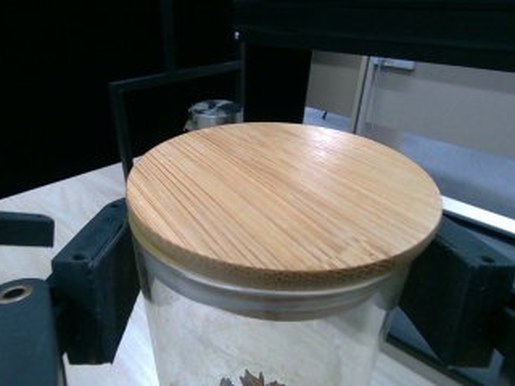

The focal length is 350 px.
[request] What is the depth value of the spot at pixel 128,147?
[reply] Approx. 38.0 cm
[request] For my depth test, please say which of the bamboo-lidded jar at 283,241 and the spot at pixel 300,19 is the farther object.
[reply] The spot at pixel 300,19
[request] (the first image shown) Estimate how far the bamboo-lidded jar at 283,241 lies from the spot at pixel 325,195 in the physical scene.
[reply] Approx. 1.6 cm
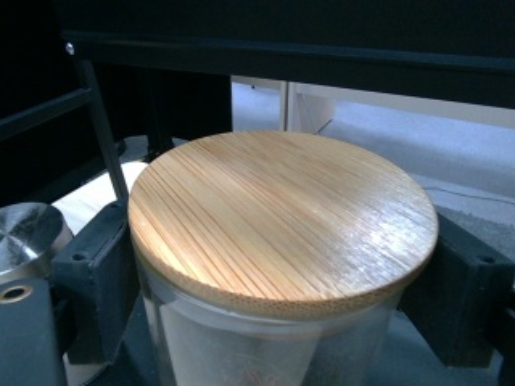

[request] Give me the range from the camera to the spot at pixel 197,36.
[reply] Approx. 21.0 cm
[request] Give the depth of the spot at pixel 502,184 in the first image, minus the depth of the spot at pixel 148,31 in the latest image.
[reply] 181.0 cm
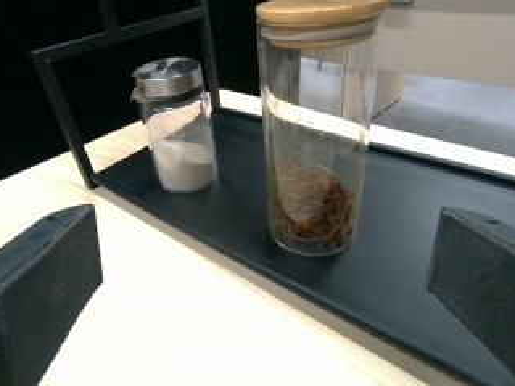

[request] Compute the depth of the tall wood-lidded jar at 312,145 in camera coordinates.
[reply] Approx. 20.1 cm
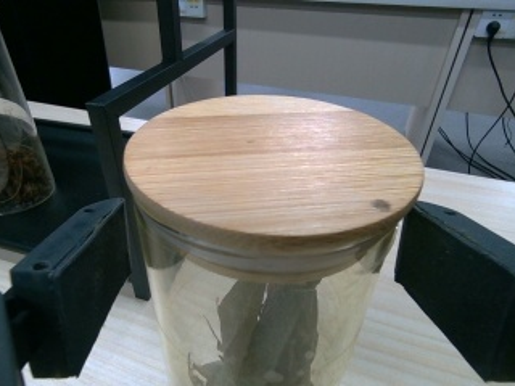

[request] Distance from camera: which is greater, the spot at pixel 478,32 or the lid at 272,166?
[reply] The spot at pixel 478,32
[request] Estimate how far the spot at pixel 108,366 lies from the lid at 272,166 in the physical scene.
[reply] Approx. 18.8 cm
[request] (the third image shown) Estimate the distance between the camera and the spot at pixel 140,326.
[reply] Approx. 21.6 cm
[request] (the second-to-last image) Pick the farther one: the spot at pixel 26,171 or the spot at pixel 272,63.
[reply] The spot at pixel 26,171
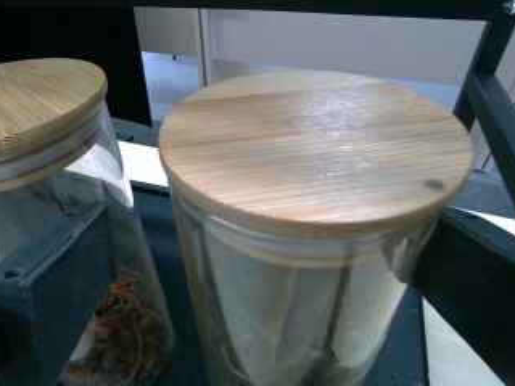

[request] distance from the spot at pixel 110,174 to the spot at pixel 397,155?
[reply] Approx. 9.1 cm
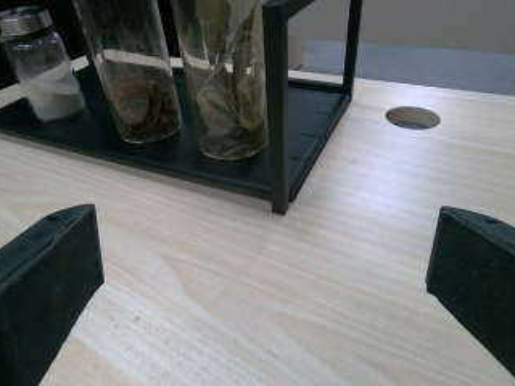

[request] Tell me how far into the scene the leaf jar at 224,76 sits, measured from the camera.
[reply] Approx. 25.4 cm
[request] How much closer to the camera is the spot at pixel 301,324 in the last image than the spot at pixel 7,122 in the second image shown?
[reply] 3.3 cm
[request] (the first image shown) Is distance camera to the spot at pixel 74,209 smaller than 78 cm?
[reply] Yes
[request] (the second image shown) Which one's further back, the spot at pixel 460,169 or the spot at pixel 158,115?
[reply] The spot at pixel 460,169
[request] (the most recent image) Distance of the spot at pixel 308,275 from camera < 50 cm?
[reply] Yes
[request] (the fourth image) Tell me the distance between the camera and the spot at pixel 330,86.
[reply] Approx. 150.6 cm
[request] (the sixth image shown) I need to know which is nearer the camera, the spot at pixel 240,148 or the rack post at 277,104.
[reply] The rack post at 277,104
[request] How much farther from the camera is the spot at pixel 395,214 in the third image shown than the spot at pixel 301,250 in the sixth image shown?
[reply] 5.4 cm
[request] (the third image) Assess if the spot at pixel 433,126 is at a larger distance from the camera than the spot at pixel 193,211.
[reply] Yes
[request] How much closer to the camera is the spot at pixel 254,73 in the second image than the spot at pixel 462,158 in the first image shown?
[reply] 210.3 cm
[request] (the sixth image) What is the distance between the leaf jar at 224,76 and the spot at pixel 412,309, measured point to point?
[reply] Approx. 19.3 cm
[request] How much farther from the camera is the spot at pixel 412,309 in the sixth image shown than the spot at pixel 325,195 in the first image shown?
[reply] 13.1 cm
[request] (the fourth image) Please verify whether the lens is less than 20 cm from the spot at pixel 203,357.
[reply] Yes
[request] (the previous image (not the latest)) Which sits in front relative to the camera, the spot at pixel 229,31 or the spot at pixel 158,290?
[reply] The spot at pixel 158,290
